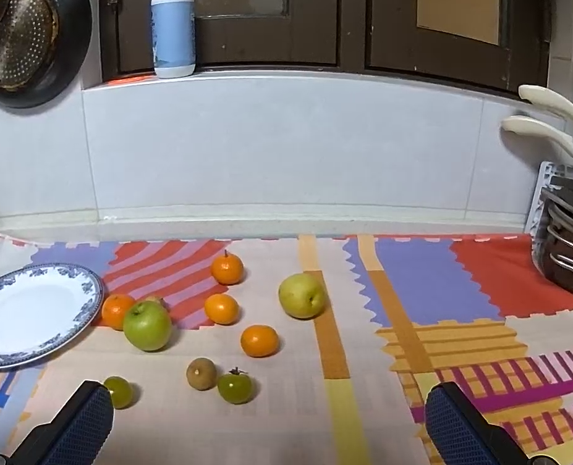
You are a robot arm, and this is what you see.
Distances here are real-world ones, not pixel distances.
Q: Between the spot at x=176, y=455 and the spot at x=366, y=301, what's the distance?
A: Close to 28.3 centimeters.
Q: I'd like the distance from the camera to the spot at x=176, y=455.
A: The spot at x=176, y=455 sits about 24.5 centimeters away.
Q: Any idea how far the spot at x=572, y=380 is from the spot at x=172, y=317?
A: Estimated: 46.0 centimeters.
Q: How far off is the spot at x=572, y=380 from whoever took this picture?
A: Looks like 30.9 centimeters.
Q: The spot at x=258, y=96 is it farther from camera than the spot at x=102, y=323? Yes or no?
A: Yes
Q: Determine whether the spot at x=259, y=106 is positioned at a distance of less than 20 centimeters from the camera. Yes or no?
A: No
Q: What distance is the spot at x=172, y=317 from the camera at?
A: Approximately 40.5 centimeters.
Q: In three-dimensional space, how far apart are the spot at x=258, y=96 and the spot at x=259, y=106?
A: It comes to 1.5 centimeters.
